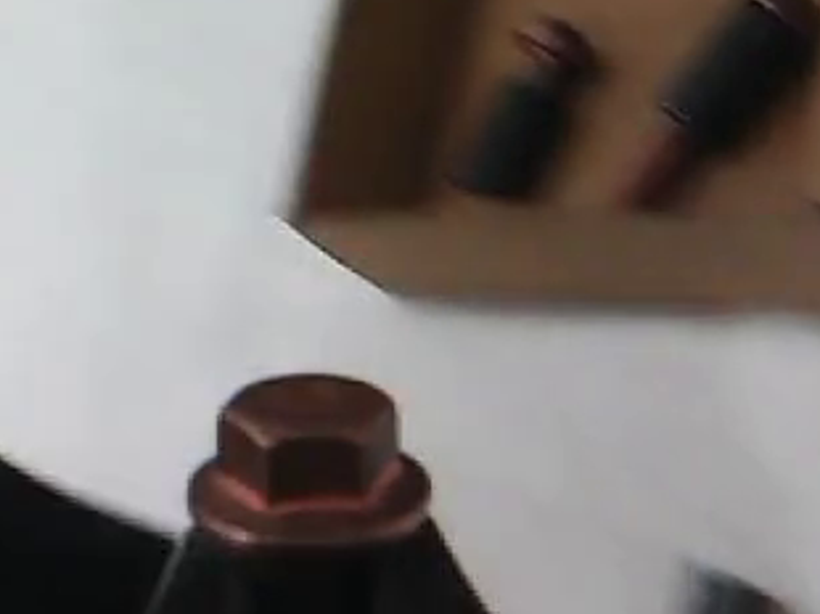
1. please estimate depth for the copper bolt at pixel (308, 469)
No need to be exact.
10 cm.
